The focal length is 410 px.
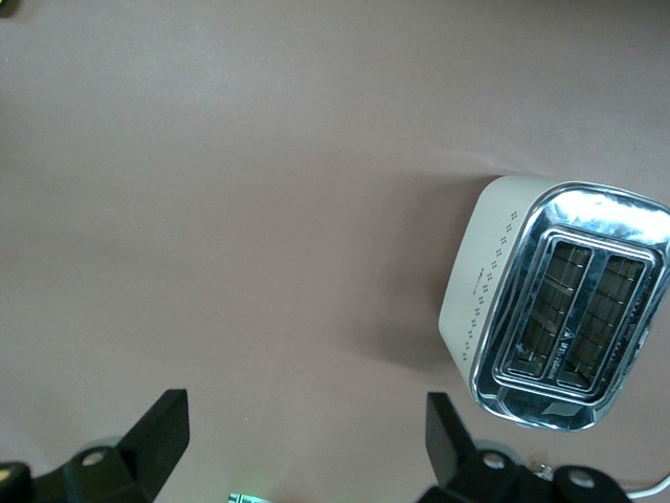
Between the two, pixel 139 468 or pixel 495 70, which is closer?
pixel 139 468

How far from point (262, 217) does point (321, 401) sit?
0.958 feet

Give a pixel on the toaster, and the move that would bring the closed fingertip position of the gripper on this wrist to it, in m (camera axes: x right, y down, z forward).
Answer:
(550, 309), offset (0.225, -0.003, 0.242)

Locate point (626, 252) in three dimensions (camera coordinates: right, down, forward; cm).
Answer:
(26.7, -0.1, 37.0)

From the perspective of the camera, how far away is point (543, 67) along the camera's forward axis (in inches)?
19.77

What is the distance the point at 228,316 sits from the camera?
586mm

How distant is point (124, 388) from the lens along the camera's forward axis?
0.62 meters

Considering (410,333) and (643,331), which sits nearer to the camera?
(643,331)

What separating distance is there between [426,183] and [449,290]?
0.476ft

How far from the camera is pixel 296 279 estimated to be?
571 mm

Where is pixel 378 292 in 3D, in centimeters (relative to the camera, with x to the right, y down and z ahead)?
(5.7, 5.6, 57.3)

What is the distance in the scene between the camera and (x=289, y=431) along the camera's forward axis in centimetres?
62.7

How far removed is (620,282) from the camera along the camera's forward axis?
390 mm

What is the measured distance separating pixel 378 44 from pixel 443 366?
0.45 m

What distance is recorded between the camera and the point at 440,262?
56.1 cm

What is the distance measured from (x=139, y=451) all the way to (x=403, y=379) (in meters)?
0.53

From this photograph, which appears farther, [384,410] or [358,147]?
[384,410]

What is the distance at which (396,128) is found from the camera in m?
0.52
